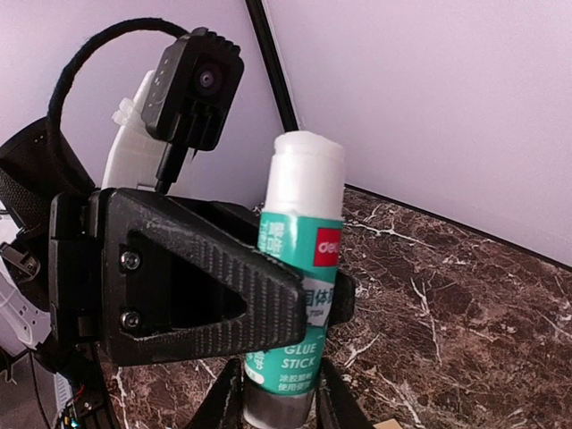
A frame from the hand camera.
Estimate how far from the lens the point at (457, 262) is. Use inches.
18.6 inches.
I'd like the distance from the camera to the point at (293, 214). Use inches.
3.1 inches.
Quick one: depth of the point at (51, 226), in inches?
3.9 inches.
